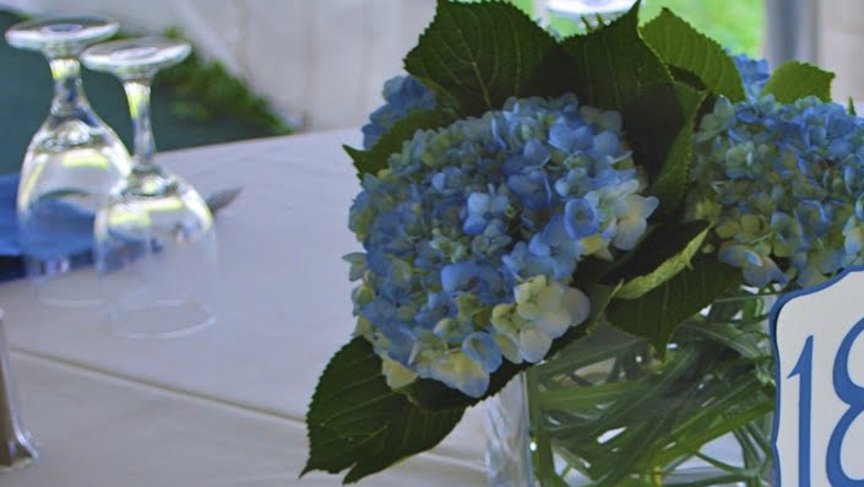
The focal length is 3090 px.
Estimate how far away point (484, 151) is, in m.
1.513
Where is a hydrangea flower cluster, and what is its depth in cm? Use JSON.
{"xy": [489, 238], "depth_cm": 149.4}
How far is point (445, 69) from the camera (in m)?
1.559
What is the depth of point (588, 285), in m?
1.546
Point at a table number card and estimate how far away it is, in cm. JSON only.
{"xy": [846, 412], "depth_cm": 156.6}
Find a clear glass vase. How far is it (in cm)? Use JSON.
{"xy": [648, 436], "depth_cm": 161.4}
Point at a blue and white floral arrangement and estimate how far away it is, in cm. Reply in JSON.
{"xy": [594, 243], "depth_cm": 151.0}
